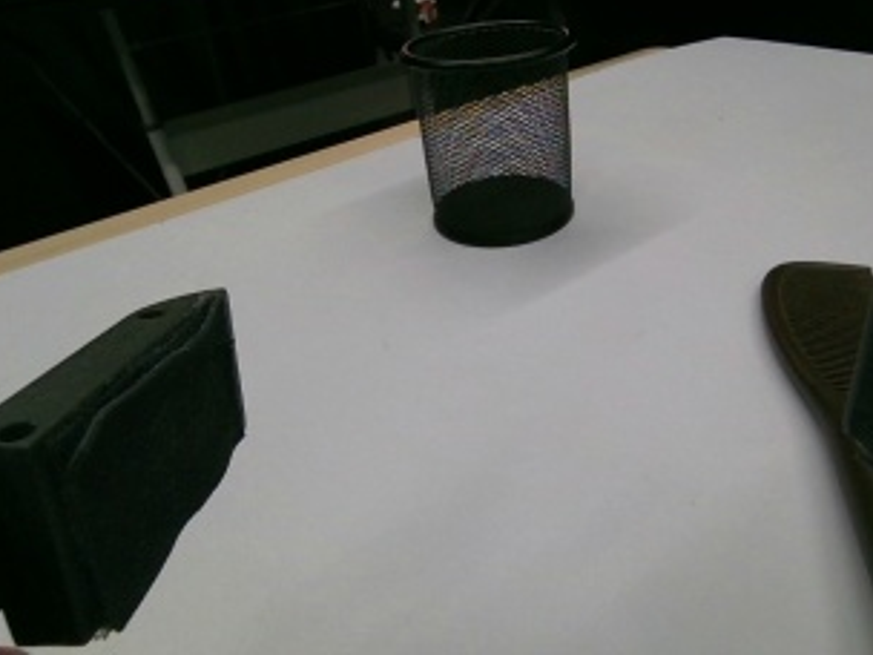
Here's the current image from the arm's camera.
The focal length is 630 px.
[request] Which of the cup or the dark brown plastic comb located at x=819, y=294 would a wiper moving downward from the image's top border reach sooner?
[reply] the cup
[request] If this photo were mirrored horizontally, which would appear on the right, the cup or the dark brown plastic comb?
[reply] the cup
[request] Reading the image from right to left, which do you come to first, the cup or the dark brown plastic comb?
[reply] the dark brown plastic comb
[request] If the photo is trimmed a little at a time from the top, which of the dark brown plastic comb or the cup gets cut off first?
[reply] the cup
